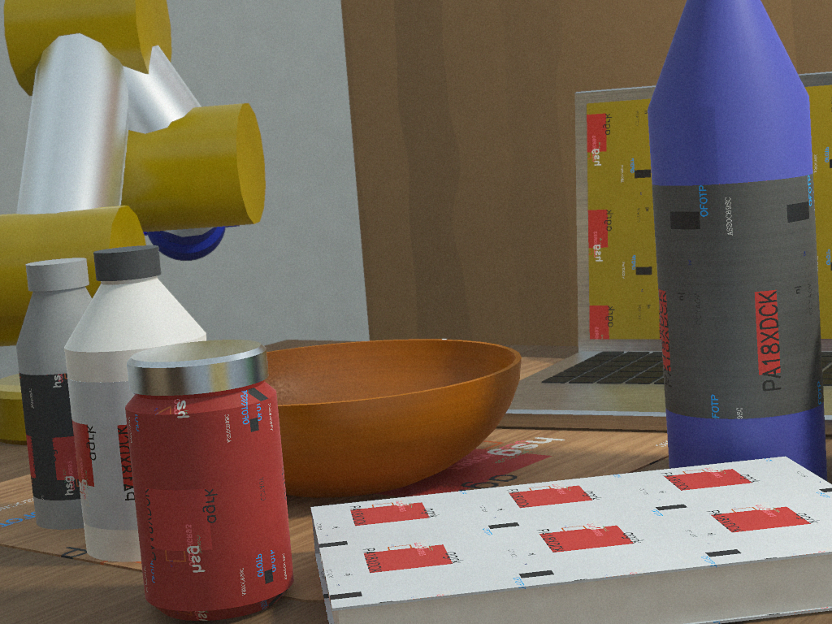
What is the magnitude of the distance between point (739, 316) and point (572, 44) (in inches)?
26.13

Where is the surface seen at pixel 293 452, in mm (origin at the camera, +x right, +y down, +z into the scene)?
(-59, 68, 772)

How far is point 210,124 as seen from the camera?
1.121 m

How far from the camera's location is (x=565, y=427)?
36.86 inches

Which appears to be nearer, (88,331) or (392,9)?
(88,331)

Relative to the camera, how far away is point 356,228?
373.9 centimetres

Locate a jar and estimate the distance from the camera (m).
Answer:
(208, 479), 0.624 m

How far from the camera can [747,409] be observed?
747 millimetres

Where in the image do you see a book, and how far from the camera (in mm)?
[587, 550], 613 mm

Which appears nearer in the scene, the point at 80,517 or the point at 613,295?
the point at 80,517

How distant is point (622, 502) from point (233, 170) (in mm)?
514

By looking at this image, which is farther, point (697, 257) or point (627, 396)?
point (627, 396)

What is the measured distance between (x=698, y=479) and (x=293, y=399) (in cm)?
30.1

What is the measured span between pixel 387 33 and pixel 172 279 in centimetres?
210.0

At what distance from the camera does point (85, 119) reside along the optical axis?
1084 mm

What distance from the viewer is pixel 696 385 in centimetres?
75.6

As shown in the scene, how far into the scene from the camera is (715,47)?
73.7 cm

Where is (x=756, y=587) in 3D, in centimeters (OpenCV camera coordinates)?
(12.5, 10.1, 58.7)

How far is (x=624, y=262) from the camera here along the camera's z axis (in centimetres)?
112.6
